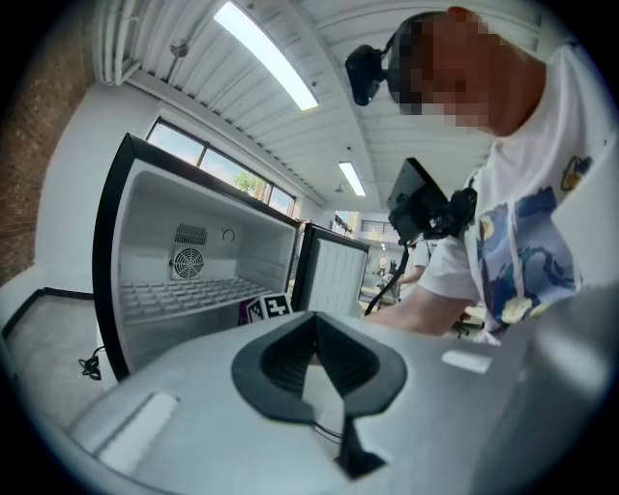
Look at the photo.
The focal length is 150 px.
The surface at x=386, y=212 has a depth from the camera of 350 cm.
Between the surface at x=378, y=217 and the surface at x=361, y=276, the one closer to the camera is the surface at x=361, y=276.
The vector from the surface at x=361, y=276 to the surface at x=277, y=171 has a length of 281 cm.
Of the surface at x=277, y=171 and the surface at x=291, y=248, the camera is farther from the surface at x=277, y=171.
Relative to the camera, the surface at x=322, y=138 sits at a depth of 187 cm.
